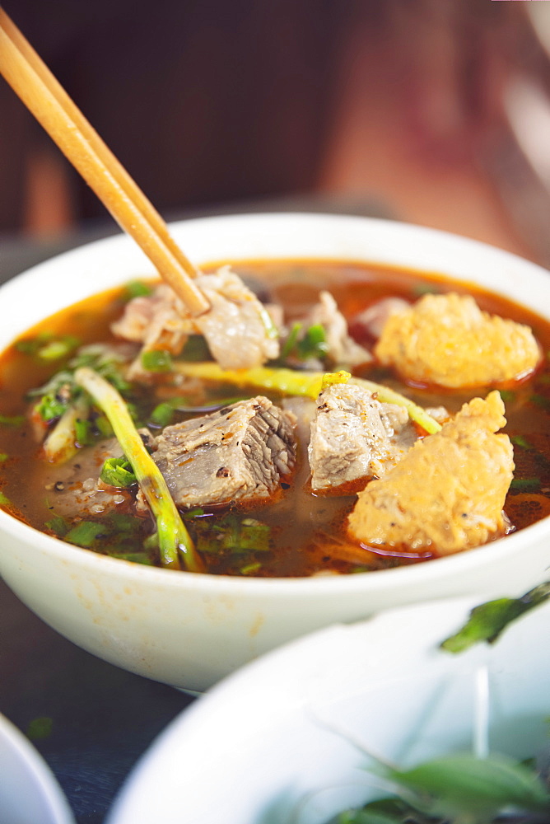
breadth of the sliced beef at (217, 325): 3.3 centimetres
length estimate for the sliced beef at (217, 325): 5.8 centimetres
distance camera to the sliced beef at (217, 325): 41.5 centimetres
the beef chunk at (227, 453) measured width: 2.9 centimetres
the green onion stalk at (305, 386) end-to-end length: 9.3 centimetres
